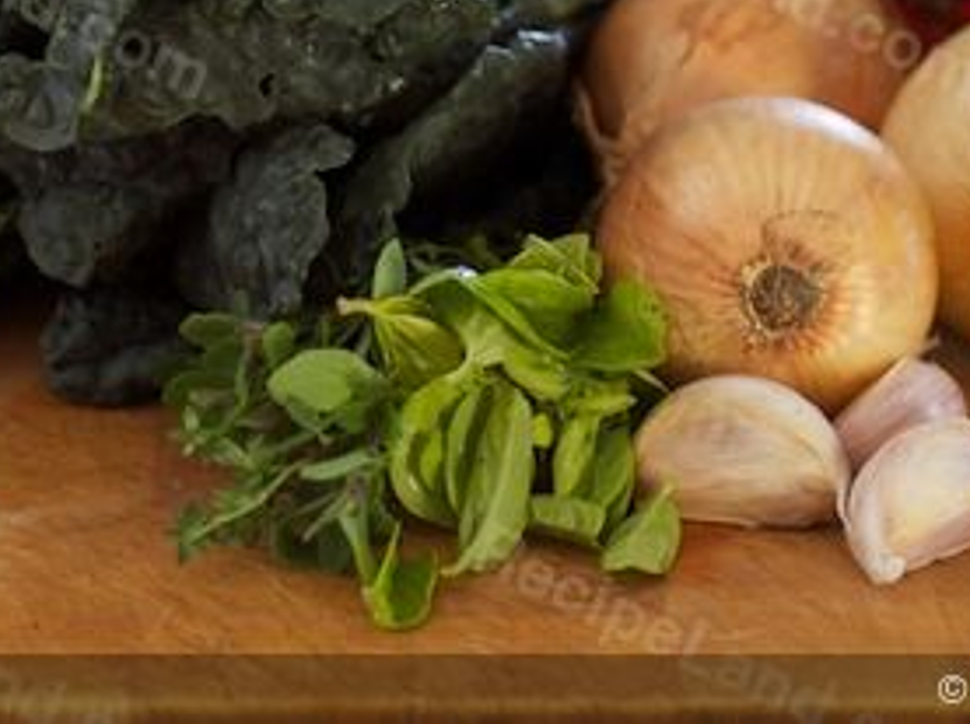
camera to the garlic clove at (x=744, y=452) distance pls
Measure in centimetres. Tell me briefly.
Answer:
About 74.4 centimetres.
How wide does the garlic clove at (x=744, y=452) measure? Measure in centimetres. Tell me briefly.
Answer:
Somewhere near 2.4 centimetres.
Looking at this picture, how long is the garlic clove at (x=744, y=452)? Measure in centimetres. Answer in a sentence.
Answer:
I'd say 3.5 centimetres.
